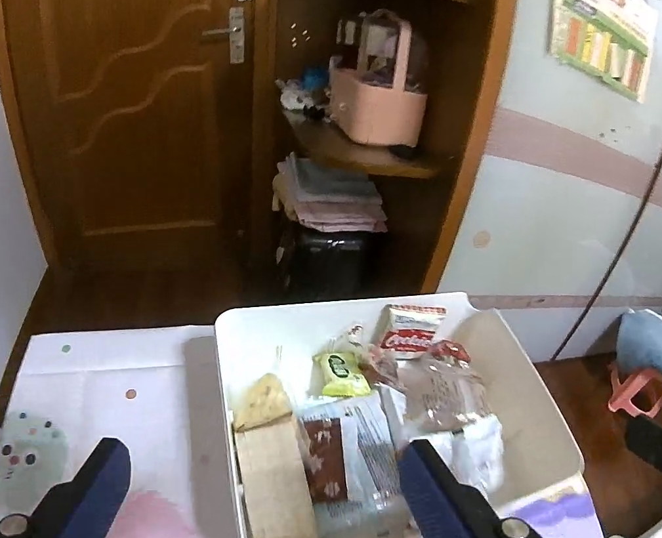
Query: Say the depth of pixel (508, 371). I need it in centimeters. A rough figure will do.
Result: Approx. 41 cm
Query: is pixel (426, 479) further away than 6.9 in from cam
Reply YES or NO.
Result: NO
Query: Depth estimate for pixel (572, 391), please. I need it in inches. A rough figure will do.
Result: Approx. 56 in
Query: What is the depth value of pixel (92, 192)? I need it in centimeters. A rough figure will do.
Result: Approx. 128 cm
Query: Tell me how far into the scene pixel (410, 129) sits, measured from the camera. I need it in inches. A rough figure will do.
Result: Approx. 36 in
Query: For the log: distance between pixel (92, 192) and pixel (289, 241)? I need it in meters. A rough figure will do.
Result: Approx. 0.76 m
